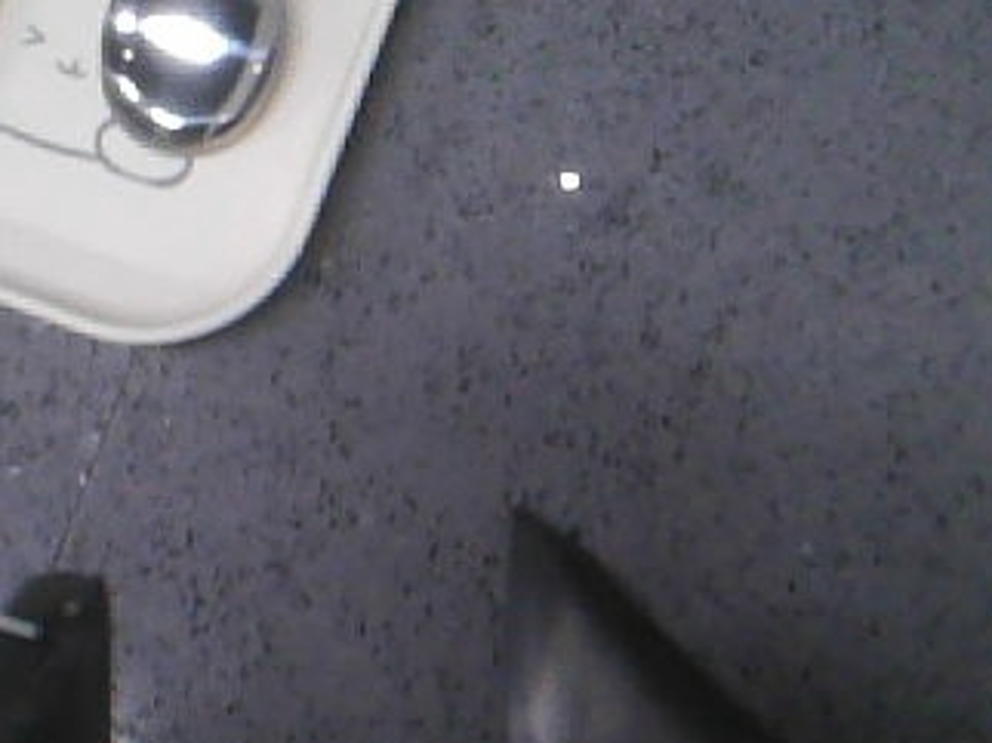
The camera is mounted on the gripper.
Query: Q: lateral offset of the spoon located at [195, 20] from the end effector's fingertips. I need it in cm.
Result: It's 2.3 cm left.
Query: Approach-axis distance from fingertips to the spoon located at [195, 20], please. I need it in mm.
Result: 211 mm.
